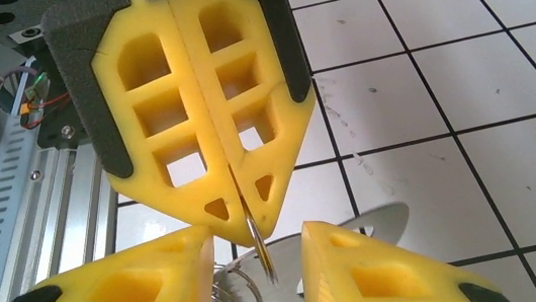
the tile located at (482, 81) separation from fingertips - 350 millimeters
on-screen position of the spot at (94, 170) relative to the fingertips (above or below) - above
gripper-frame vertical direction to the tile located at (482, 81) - down
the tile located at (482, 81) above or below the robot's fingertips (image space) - above
